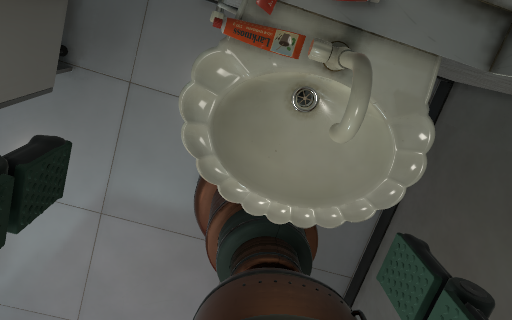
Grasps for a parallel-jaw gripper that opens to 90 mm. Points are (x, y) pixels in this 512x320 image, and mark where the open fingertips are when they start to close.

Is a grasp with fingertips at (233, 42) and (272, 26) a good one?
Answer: No

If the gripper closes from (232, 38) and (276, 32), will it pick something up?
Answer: No

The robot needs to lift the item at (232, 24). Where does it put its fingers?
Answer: [[247, 55], [259, 12]]

